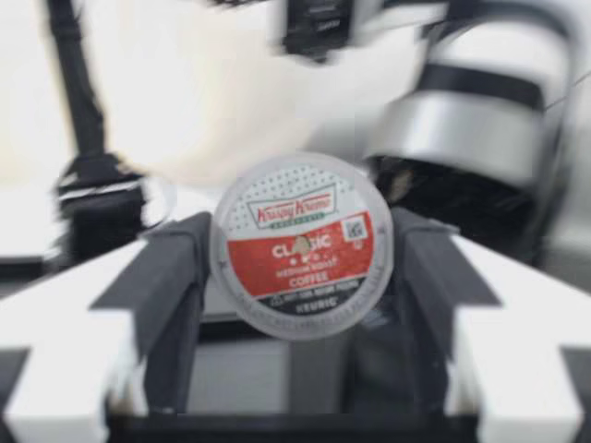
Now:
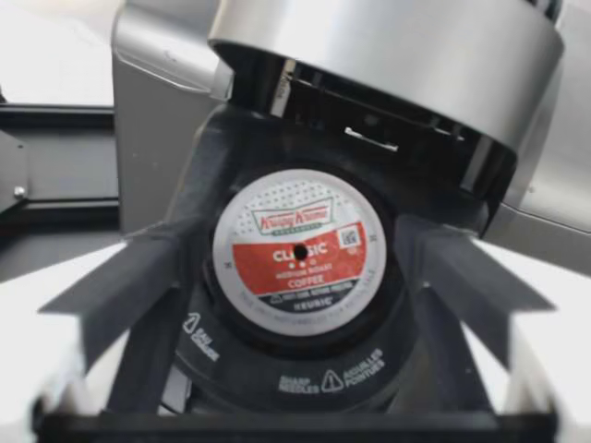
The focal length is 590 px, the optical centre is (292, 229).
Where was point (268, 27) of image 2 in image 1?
[400, 144]
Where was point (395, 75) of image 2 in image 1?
[464, 157]
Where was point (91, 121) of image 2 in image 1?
hidden
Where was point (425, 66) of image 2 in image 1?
[478, 152]
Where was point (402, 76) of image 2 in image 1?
[467, 157]
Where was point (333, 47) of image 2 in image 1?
[433, 148]
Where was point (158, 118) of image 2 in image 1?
hidden
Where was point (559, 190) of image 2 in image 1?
[583, 230]
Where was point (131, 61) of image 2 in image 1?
hidden
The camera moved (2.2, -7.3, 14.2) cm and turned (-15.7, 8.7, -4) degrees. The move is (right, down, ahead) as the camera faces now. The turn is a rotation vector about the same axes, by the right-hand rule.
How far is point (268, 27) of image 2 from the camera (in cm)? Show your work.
Same point in image 1: (400, 144)
Lens distortion: small
Corrected for the turn = (400, 144) rotated by (15.7, -8.7, 4) degrees = (326, -24)
Shift in x = 326 − 268 = 58 px
Pixels from centre = 326 − 292 = 34 px
Depth = (focal length × move right − pixels from centre × move ahead) / shift = (590 × 2.2 − 34 × 14.2) / 58 = (1298 − 482.8) / 58 = 815.2 / 58 = 14.1 cm
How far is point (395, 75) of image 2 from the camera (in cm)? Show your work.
Same point in image 1: (464, 157)
Lens distortion: small
Corrected for the turn = (464, 157) rotated by (15.7, -8.7, 4) degrees = (389, -2)
Shift in y = -2 − 75 = -77 px
Pixels from centre = -2 − 229 = -231 px
Depth = (focal length × move down − pixels from centre × move ahead) / shift = (590 × (-7.3) − (-231) × 14.2) / (-77) = (-4307 − (-3280.2)) / (-77) = -1026.8 / (-77) = 13.3 cm
